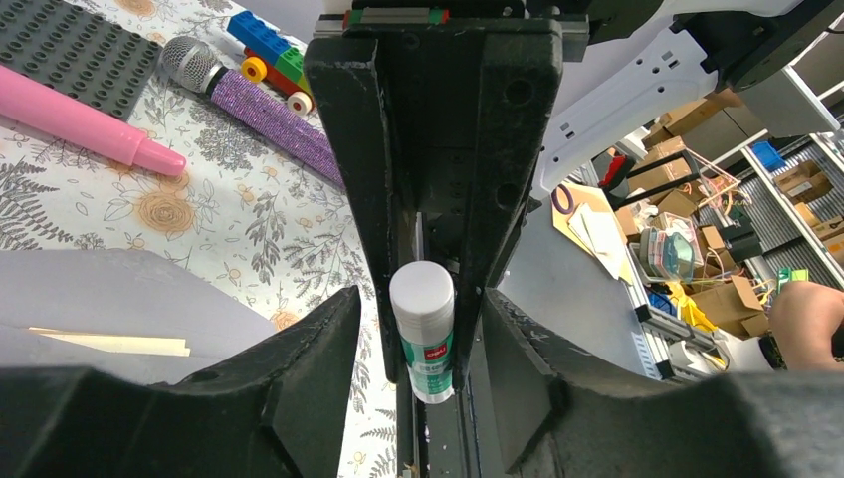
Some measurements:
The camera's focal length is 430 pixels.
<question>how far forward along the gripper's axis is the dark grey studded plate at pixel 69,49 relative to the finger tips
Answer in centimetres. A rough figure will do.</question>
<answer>Only counting the approach direction, the dark grey studded plate at pixel 69,49 is forward of the fingertip plane by 30 centimetres.</answer>
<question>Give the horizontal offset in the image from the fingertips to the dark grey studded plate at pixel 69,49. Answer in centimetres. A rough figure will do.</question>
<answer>The side offset from the fingertips to the dark grey studded plate at pixel 69,49 works out to 32 centimetres to the left.</answer>
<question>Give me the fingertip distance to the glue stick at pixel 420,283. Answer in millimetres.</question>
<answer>Right now, the glue stick at pixel 420,283 is 14 millimetres from the gripper tips.</answer>
